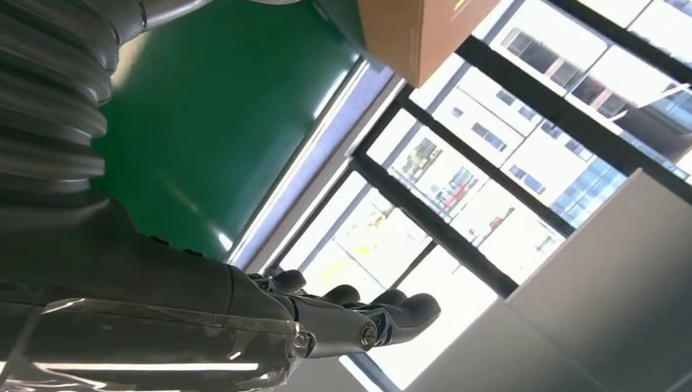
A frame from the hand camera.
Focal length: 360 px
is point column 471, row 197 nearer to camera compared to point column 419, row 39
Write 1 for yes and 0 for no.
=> 0
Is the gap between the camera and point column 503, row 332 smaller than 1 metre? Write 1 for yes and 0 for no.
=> 0
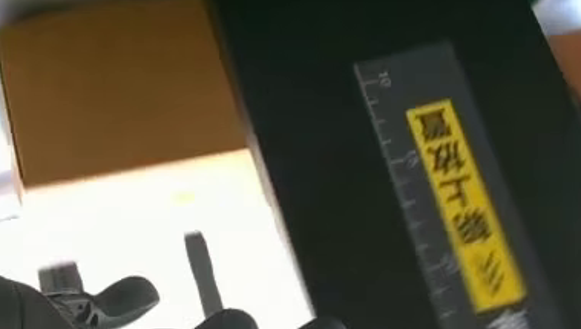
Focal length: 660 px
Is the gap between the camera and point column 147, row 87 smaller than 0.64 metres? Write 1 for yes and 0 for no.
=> 1
